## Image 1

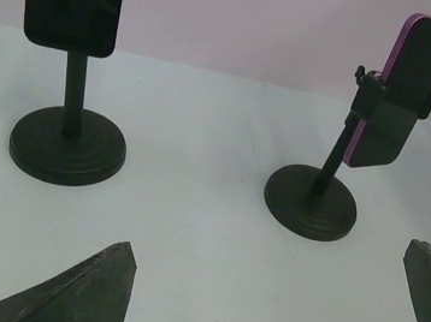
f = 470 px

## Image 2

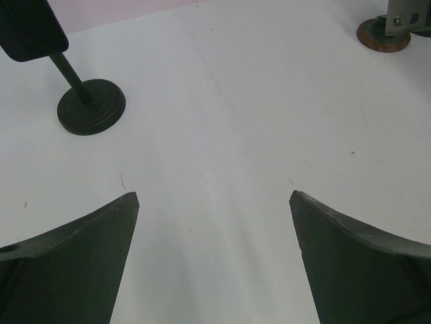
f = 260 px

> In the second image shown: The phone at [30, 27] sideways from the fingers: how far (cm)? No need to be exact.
left by 21
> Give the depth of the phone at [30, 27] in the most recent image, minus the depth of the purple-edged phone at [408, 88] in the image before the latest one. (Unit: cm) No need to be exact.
-11
